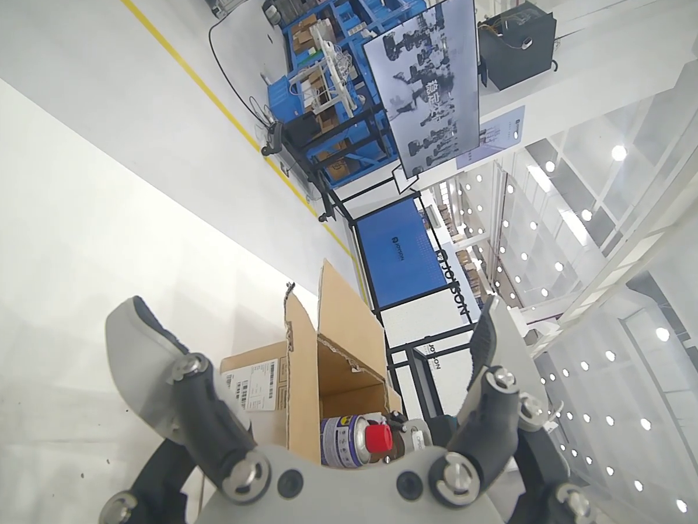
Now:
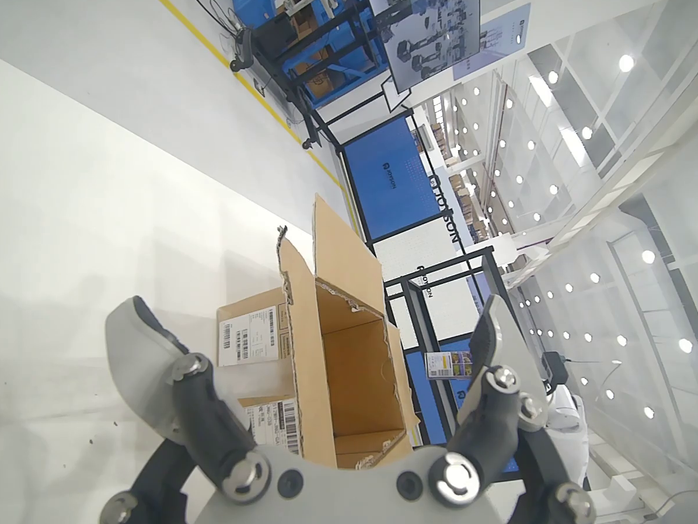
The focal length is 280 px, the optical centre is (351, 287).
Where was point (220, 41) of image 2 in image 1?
[254, 131]
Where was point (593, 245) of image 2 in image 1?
[605, 322]
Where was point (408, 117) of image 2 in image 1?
[416, 199]
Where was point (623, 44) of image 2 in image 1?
[614, 136]
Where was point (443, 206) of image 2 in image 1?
[450, 279]
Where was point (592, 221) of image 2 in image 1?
[600, 298]
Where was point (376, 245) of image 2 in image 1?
[383, 312]
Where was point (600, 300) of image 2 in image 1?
[618, 379]
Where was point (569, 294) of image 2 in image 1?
[585, 372]
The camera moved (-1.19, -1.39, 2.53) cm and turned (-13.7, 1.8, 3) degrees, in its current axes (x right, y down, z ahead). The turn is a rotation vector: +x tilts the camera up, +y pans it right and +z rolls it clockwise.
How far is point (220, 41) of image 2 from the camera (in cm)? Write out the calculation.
In image 1: (254, 131)
Lens distortion: too large to triangulate
Depth ≈ 190.3 cm
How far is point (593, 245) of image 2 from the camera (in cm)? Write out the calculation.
In image 1: (605, 322)
Lens distortion: too large to triangulate
Depth ≈ 536.1 cm
